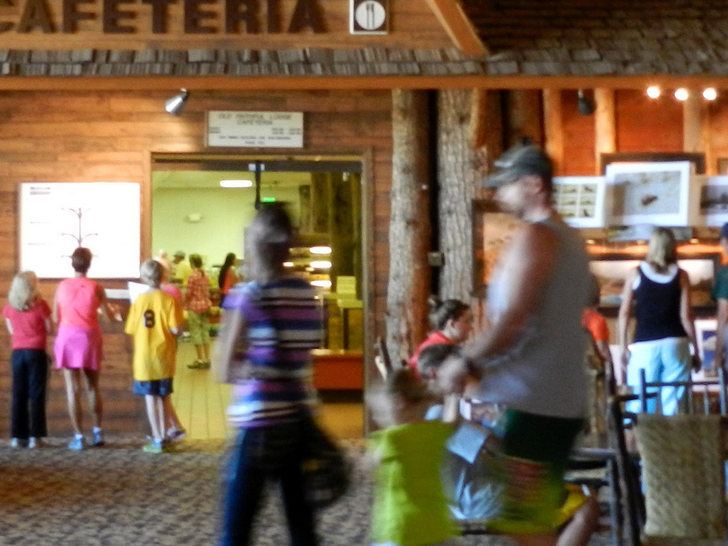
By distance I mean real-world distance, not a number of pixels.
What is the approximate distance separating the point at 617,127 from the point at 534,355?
8682 mm

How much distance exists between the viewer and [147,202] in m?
13.1

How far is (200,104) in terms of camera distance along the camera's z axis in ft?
42.9

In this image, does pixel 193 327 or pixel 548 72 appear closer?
pixel 548 72

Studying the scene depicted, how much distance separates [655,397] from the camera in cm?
846

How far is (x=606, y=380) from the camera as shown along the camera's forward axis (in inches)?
294

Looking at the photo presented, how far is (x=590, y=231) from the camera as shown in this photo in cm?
1345

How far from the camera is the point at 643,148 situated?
44.4ft

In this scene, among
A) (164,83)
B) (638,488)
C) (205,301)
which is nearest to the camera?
(638,488)

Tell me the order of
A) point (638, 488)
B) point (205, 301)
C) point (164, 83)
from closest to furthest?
point (638, 488)
point (164, 83)
point (205, 301)

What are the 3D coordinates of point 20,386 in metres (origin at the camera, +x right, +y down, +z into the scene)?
(-2.80, 0.94, 12.25)

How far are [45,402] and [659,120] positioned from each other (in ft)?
19.2

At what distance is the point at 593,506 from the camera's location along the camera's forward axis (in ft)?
20.4

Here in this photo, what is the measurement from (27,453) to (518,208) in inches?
298

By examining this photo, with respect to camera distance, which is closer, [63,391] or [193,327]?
[63,391]

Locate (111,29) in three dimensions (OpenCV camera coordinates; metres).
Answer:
(-1.97, -1.91, 11.72)

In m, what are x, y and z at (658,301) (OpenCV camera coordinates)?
(1.86, 0.18, 10.02)

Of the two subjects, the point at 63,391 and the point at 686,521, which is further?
the point at 63,391

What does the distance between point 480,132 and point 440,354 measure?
6.20m

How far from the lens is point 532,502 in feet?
16.9

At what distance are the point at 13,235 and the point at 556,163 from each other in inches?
187

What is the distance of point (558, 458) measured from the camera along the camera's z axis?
16.9 feet

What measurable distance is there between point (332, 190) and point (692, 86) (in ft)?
25.1
